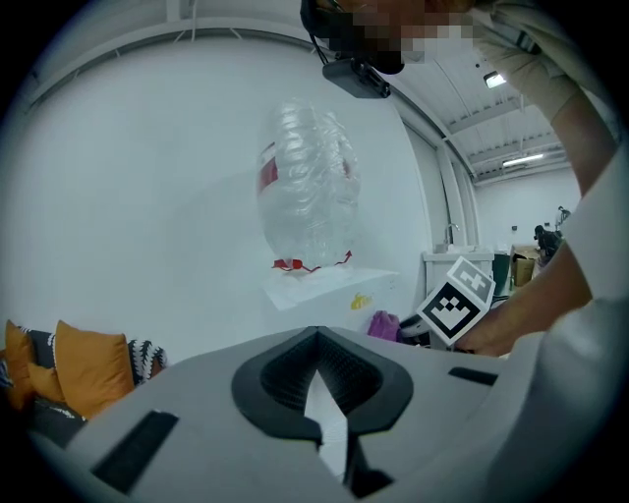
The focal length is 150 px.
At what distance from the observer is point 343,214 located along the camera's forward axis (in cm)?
30.4

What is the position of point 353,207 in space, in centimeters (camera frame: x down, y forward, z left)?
(-9.9, 31.8, -8.7)

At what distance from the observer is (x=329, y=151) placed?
0.290 metres

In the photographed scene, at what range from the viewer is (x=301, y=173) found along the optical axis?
27.9 cm

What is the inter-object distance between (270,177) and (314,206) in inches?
4.80

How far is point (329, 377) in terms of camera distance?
8.4 cm

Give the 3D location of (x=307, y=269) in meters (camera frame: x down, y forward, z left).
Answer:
(0.037, 0.307, 0.015)

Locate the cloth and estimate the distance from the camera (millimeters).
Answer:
(383, 322), 259 millimeters

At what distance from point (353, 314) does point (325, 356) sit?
17.2cm

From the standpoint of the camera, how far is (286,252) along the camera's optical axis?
1.006 ft

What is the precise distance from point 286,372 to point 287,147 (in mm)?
357

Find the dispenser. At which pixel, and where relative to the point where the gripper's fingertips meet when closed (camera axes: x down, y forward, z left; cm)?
(328, 285), offset (0.4, 14.0, -1.6)

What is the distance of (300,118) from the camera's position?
277 millimetres

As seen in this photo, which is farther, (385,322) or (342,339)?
(385,322)

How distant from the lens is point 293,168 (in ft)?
0.912

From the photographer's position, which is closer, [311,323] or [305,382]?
[305,382]

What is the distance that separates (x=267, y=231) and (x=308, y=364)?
28.5 centimetres

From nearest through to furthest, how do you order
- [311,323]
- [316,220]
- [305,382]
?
[305,382] → [311,323] → [316,220]

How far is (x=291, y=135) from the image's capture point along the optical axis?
0.273 meters
